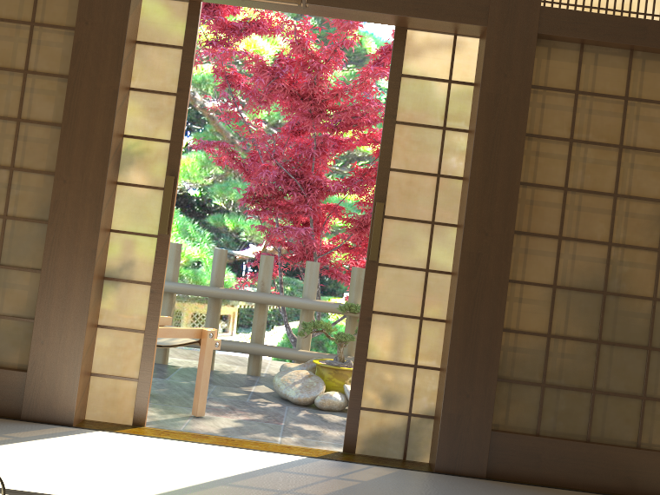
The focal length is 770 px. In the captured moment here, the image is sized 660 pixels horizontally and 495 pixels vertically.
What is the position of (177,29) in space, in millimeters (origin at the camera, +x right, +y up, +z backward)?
(-803, 1146, -4017)

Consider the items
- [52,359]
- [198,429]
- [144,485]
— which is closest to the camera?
[144,485]

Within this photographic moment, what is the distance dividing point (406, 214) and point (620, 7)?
4.99 ft

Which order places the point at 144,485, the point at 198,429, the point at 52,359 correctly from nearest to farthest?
1. the point at 144,485
2. the point at 52,359
3. the point at 198,429

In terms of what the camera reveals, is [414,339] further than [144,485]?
Yes

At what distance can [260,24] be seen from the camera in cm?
728

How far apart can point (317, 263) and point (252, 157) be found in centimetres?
186

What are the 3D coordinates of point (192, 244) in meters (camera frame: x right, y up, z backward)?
(-1.78, 0.04, -9.97)

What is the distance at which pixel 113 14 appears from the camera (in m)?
3.81

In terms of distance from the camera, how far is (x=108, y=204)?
3.89 metres

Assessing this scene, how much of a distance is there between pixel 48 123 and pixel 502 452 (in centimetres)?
282

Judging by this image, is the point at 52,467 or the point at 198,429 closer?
the point at 52,467

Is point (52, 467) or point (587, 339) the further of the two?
point (587, 339)

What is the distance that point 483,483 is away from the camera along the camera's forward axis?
371 centimetres

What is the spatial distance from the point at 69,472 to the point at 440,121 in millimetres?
2437

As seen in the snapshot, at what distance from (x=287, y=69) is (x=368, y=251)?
10.5ft

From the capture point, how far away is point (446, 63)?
4031 millimetres

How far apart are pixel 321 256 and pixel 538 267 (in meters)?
3.40

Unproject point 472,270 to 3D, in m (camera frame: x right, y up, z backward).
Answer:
(0.71, -0.11, -3.82)

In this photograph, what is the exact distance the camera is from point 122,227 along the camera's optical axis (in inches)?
158

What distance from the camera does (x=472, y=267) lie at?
3.82 m

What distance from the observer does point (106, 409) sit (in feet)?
13.1

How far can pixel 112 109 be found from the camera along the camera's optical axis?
3.81 metres
